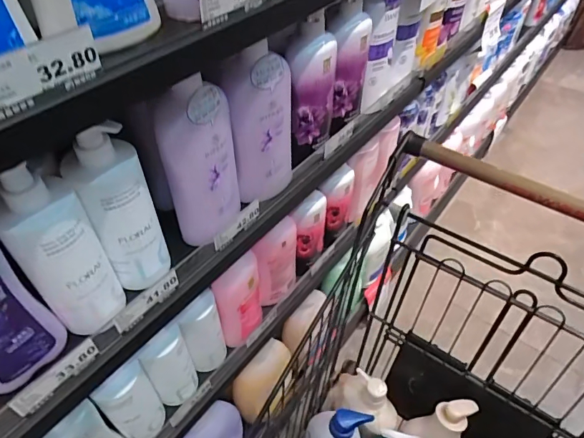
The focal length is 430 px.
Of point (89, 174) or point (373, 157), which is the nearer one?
point (89, 174)

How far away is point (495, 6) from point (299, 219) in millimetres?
939

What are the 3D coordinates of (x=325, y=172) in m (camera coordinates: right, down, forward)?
(0.061, -0.083, 0.768)

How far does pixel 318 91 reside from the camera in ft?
2.105

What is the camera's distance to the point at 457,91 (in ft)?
4.490

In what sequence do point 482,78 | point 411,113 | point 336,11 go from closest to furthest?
point 336,11 → point 411,113 → point 482,78

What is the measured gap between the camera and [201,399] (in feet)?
2.522

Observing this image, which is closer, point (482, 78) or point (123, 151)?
point (123, 151)

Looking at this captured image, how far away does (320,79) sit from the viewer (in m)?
0.629

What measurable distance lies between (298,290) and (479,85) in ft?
3.496

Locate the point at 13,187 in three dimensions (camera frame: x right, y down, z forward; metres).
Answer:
(-0.245, -0.027, 0.376)

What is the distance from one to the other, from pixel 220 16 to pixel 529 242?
1650mm

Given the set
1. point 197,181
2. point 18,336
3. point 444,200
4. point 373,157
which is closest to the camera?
point 18,336

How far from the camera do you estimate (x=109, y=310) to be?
0.486 m

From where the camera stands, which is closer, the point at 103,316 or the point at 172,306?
the point at 103,316

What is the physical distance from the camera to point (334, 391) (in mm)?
750

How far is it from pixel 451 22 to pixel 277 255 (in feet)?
2.311

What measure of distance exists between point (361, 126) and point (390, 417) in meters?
0.506

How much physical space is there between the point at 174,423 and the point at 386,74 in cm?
73.9

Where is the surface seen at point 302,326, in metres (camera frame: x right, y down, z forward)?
(0.024, 0.254, 1.008)

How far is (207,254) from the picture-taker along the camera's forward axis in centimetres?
59.1

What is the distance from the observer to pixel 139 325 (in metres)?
0.524

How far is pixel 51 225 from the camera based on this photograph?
0.388 m
